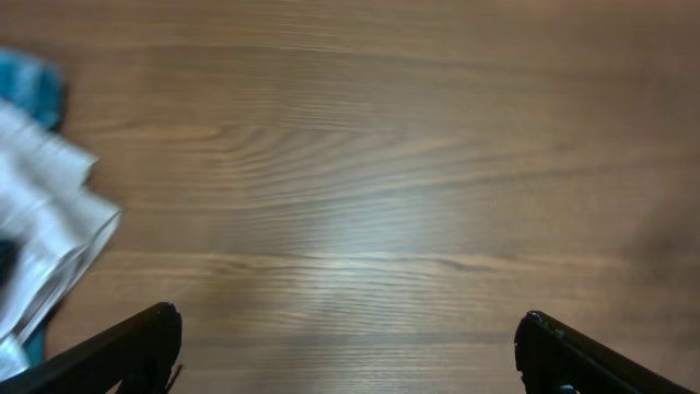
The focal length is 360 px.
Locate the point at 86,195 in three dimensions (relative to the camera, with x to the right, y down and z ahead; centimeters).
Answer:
(-22.4, -0.2, 29.8)

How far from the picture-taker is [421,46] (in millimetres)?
392

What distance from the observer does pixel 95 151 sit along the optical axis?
0.324m

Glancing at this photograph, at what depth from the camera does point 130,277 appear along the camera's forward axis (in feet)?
0.999

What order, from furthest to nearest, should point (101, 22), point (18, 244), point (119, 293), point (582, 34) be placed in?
1. point (582, 34)
2. point (101, 22)
3. point (119, 293)
4. point (18, 244)

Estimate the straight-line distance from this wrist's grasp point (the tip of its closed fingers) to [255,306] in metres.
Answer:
0.241

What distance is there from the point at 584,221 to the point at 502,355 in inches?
6.52

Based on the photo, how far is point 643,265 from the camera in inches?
14.52

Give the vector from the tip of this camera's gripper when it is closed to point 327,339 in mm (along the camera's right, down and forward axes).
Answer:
(-20, 92, 219)

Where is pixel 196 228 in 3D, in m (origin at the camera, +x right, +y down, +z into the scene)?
(-0.140, 0.027, 0.321)

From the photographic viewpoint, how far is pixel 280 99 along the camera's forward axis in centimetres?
35.8

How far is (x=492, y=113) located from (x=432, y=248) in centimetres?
16.5

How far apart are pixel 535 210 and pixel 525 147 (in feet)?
0.228

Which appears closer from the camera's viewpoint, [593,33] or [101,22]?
[101,22]

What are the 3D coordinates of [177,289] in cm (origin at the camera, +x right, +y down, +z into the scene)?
(-15.1, 7.9, 30.8)

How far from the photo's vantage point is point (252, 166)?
0.339 m

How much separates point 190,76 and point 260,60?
0.071 m

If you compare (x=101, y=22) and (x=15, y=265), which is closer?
(x=15, y=265)

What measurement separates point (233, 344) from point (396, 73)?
309 mm

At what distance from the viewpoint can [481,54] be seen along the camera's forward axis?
0.400 meters

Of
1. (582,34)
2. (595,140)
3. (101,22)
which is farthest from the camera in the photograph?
(582,34)

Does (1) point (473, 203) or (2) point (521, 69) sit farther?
(2) point (521, 69)

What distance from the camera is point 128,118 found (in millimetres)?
334

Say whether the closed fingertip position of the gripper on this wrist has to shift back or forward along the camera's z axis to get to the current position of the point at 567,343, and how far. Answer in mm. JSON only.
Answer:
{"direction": "back", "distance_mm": 21}

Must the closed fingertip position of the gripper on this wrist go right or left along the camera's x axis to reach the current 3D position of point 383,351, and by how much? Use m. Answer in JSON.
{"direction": "right", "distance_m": 0.030}

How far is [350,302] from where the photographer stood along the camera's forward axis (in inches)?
12.74

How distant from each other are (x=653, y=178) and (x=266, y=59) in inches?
17.46
